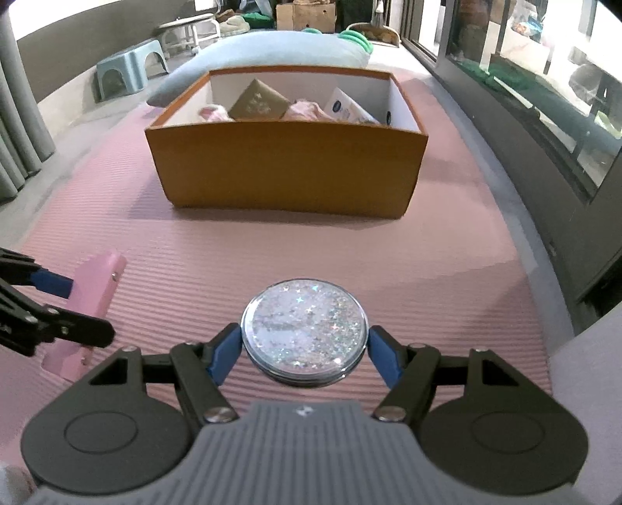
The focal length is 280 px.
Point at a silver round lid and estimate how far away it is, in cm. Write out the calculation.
Pixel: (305, 328)
Opposite edges: (242, 328), (367, 336)
Size in pixels = sqrt((367 - 242)**2 + (336 - 328)**2) = 125 px
Physical size ~ 5.4 cm
Distance = focal length * physical size / size in pixels = 280 * 5.4 / 125 = 12.1 cm
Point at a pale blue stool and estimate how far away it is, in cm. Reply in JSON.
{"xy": [128, 62], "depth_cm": 57.1}
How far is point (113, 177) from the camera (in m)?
0.353
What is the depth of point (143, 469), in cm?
3.3
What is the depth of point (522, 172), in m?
0.339
